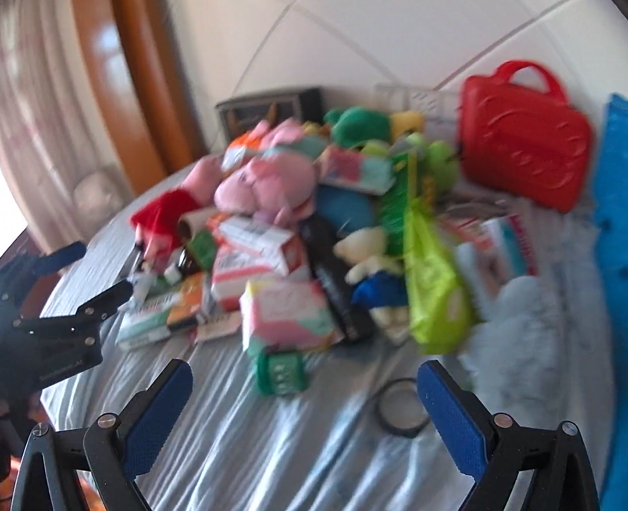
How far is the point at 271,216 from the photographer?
1.077 feet

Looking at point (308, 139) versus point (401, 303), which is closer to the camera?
point (401, 303)

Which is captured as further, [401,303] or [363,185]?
[363,185]

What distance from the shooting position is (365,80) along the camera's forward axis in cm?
58.5

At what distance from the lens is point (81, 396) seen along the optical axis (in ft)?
0.783

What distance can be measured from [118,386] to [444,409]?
36.1cm

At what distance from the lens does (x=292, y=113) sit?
595 millimetres

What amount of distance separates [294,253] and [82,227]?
1.543m

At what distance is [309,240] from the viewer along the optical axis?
322 mm

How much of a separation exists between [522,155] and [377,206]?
349 millimetres

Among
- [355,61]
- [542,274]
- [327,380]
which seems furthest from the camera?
[355,61]

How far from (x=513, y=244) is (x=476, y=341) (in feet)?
0.535

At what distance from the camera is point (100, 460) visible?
0.130ft

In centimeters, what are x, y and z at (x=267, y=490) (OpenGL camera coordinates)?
(-3.9, -20.0, -17.0)

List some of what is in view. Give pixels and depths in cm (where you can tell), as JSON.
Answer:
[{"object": "green jar", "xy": [281, 374], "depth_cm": 23.1}, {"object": "red case", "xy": [524, 150], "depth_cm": 38.6}, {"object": "black tape ring", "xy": [399, 408]}, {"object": "counter", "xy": [265, 467], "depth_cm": 18.9}]

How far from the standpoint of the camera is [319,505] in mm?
157

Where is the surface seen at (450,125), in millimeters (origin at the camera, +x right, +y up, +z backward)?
(333, 325, -563)

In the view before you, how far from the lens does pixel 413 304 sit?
0.239 metres
